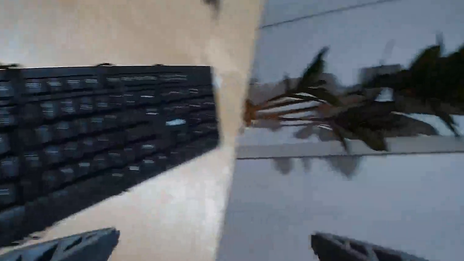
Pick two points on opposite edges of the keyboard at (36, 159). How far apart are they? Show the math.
Actual size ≈ 13.7 cm
Endpoints: (18, 69), (50, 225)
Size in pixels = sqrt((50 - 18)^2 + (225 - 69)^2) = 159 px
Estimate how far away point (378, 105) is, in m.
1.494
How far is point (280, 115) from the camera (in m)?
1.797
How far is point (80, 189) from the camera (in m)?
0.278
